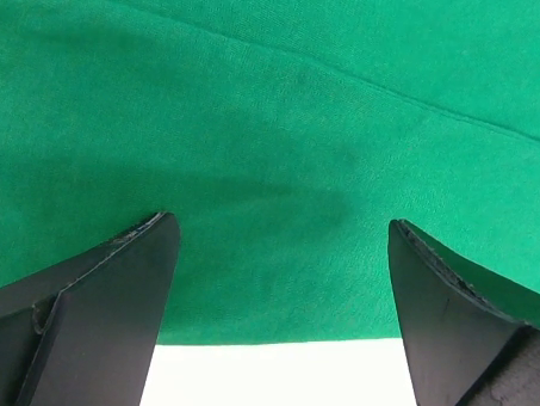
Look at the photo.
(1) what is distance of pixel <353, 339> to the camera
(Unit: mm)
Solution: 204 mm
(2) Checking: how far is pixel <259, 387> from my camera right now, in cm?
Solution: 20.1 cm
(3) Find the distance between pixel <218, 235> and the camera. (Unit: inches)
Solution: 6.3 in
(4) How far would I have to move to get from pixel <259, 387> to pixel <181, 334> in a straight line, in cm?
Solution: 5.1 cm
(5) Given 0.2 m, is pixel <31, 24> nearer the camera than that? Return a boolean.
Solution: True
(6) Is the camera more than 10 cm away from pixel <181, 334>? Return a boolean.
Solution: True
